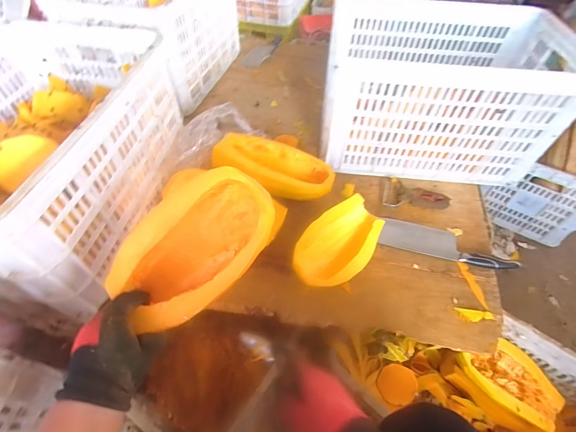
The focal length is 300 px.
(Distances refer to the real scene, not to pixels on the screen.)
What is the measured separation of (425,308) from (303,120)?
0.62m

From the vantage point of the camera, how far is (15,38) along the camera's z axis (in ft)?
2.13

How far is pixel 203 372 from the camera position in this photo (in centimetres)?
69.1

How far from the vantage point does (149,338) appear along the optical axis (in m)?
0.38

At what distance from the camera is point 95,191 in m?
0.48

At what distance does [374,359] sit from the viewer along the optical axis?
700 millimetres

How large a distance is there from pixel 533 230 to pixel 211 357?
116.2 cm

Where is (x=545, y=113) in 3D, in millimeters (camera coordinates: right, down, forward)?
(518, -207, 607)

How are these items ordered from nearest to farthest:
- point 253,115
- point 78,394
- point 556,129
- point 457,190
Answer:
1. point 78,394
2. point 556,129
3. point 457,190
4. point 253,115

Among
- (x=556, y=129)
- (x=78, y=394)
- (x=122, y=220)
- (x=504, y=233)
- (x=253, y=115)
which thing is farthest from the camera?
(x=504, y=233)

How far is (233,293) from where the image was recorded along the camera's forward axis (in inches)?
23.14

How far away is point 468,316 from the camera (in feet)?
1.90

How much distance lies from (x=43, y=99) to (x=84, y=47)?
154 mm

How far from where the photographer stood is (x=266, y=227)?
338mm

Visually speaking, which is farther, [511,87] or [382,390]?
[382,390]

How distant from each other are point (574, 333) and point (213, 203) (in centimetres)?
116.1

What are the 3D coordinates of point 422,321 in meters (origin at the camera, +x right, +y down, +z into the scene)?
(0.253, 0.199, 0.571)

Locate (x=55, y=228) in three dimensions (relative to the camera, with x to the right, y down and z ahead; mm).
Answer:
(-319, 17, 414)

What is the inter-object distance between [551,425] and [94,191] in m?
0.95

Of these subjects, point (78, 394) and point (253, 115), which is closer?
point (78, 394)

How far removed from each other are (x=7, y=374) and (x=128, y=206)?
29.5 cm

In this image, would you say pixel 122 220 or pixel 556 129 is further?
pixel 556 129

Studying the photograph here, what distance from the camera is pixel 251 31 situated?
163.2 centimetres
